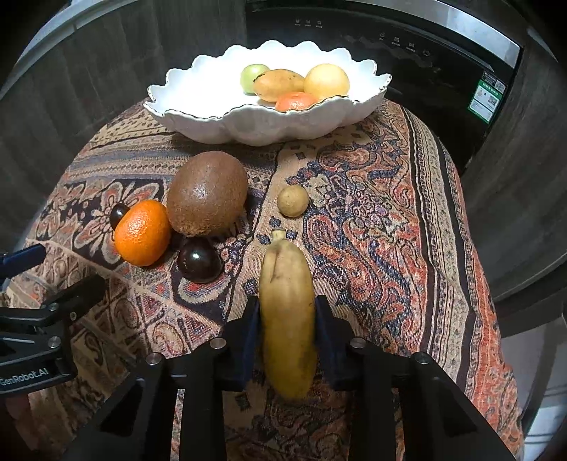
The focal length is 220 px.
### How far is the spot at pixel (352,385) from where the picture was taken, in centimetres?
6.2

### what's the real distance the spot at pixel (156,186) to the spot at pixel (297,96)
(in centimetres)
16.4

### the spot at pixel (297,96) further from lens than the spot at pixel (327,227)
(Y/N)
Y

